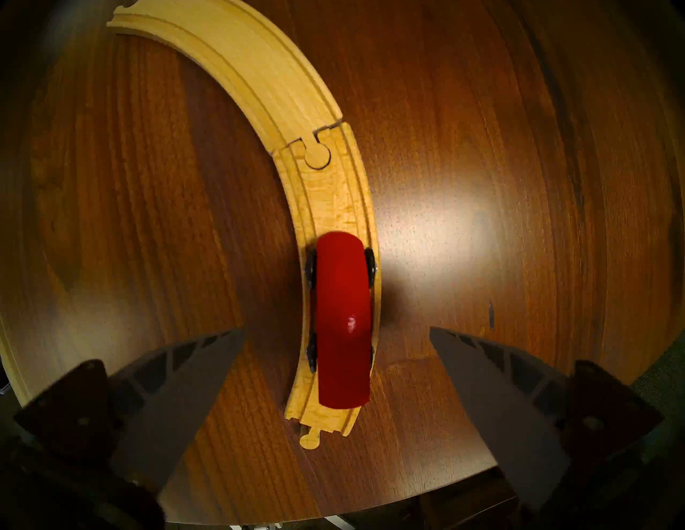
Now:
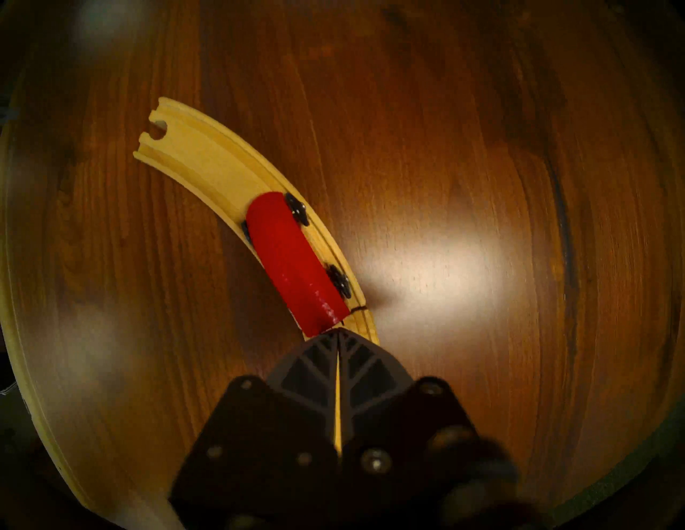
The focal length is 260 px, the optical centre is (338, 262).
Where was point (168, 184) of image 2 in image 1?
[133, 44]
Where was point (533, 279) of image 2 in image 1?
[524, 109]
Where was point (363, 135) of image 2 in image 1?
out of view
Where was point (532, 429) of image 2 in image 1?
[552, 292]
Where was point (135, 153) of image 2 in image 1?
[108, 23]
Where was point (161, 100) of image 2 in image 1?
out of view
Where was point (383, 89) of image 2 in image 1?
out of view
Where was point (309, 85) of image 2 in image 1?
out of view
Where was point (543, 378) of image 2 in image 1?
[554, 225]
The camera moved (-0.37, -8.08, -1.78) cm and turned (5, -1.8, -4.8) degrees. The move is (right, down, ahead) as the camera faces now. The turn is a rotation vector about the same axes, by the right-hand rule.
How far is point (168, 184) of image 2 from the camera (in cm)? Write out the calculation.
Same point in image 1: (133, 44)
Lens distortion: too large to triangulate
Depth ≈ 14.6 cm
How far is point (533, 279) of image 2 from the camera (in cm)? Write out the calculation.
Same point in image 1: (524, 109)
Lens distortion: too large to triangulate
Depth ≈ 15.5 cm
